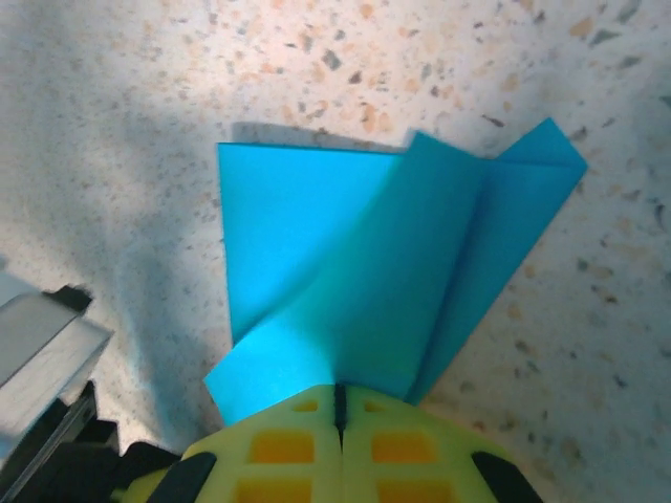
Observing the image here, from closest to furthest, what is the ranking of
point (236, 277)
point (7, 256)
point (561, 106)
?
point (561, 106), point (236, 277), point (7, 256)

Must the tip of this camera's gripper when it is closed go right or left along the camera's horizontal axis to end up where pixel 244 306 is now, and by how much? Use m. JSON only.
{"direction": "left", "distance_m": 0.028}

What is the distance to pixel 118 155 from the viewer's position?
16.3 cm

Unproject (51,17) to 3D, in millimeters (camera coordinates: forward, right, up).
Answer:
(178, -125, 105)

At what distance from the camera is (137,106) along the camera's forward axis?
14.5 cm

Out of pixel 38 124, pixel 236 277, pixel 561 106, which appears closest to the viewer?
pixel 561 106

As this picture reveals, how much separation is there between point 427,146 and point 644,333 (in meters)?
0.046

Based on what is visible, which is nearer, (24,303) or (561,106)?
(561,106)

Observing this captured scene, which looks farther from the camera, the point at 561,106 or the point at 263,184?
the point at 263,184

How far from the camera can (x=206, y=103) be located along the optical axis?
11.9 centimetres

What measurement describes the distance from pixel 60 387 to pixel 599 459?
0.106 metres

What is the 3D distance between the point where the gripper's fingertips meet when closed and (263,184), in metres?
0.057

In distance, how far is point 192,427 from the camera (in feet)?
0.557

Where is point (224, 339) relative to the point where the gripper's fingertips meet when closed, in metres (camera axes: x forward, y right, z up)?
(0.045, -0.039, 0.007)

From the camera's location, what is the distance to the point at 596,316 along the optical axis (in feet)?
0.210

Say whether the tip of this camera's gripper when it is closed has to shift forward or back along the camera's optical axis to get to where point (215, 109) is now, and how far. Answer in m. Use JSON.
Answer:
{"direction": "forward", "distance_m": 0.023}

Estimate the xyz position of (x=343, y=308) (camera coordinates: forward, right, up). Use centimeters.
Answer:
(9.2, 0.1, -1.2)

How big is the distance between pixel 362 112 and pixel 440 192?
0.025 metres

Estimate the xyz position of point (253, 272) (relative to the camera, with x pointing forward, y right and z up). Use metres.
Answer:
(0.114, -0.023, -0.005)

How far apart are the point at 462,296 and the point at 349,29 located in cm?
5.7

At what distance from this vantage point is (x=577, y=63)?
59mm

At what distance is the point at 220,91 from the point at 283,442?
92 millimetres

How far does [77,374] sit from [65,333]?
0.010m

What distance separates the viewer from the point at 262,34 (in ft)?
0.323

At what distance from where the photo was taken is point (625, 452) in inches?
2.57

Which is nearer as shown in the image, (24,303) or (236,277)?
(24,303)

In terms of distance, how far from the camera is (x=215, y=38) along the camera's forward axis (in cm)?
11.0
